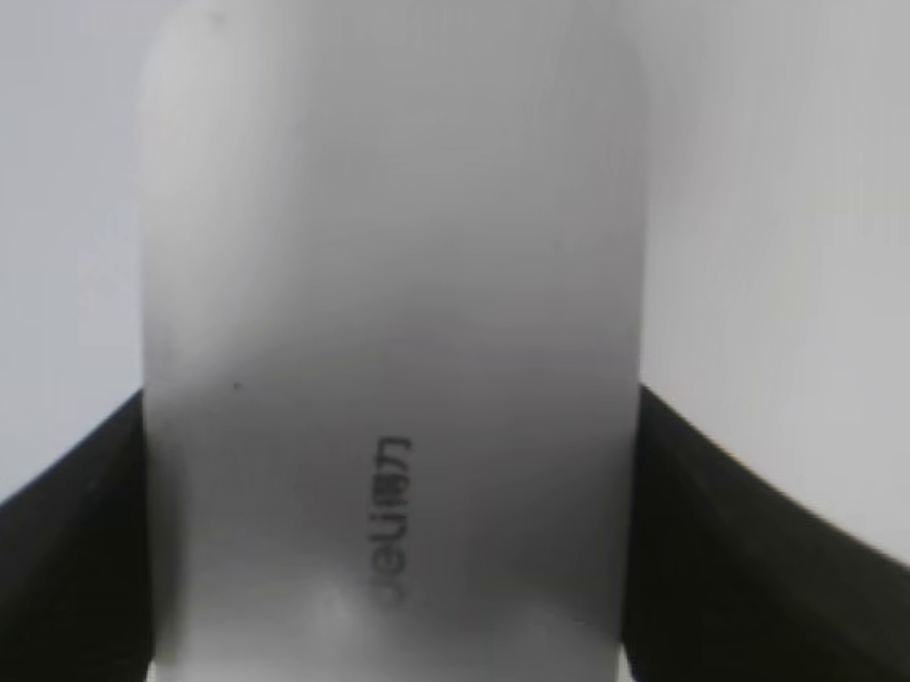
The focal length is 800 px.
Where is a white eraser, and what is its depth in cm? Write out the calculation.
Pixel: (390, 228)
Opposite edges: (143, 326), (639, 326)
Size in the image = 639 - 143 = 496 px
Actual size ≈ 5.8 cm
Depth = focal length * actual size / size in the image = 800 * 5.8 / 496 = 9.4 cm
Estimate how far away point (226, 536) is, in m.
0.094
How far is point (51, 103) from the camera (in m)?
0.245
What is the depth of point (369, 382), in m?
0.091
